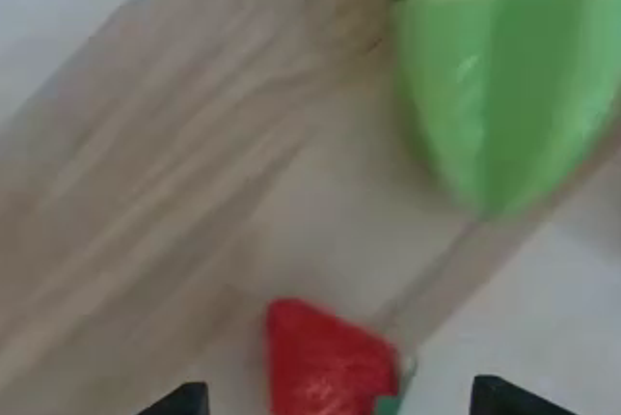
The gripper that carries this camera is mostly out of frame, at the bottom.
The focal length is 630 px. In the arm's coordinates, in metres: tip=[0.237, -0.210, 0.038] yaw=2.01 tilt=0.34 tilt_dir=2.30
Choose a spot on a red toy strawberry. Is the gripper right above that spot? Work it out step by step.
Red toy strawberry: pixel (336, 381)
Going straight down, the gripper lands at: (299, 369)
Offset right in the picture ≈ 0.007 m
Offset up in the picture ≈ -0.002 m
Picture right, in the arm's axes = (cos(yaw), sin(yaw)) = (cos(2.01), sin(2.01)) = (-0.425, 0.905)
Picture up, in the arm's axes = (-sin(yaw), cos(yaw)) = (-0.905, -0.425)
Move = offset right · picture right + offset up · picture up = 0.007 · (-0.425, 0.905) + (-0.002) · (-0.905, -0.425) = (-0.001, 0.007) m
Target = tip + move = (0.237, -0.210) + (-0.001, 0.007) = (0.236, -0.203) m
Length of the move = √((-0.001)² + 0.007²) = 0.007 m
Lined up (within 0.02 m)? 0.007 < 0.02, so yes
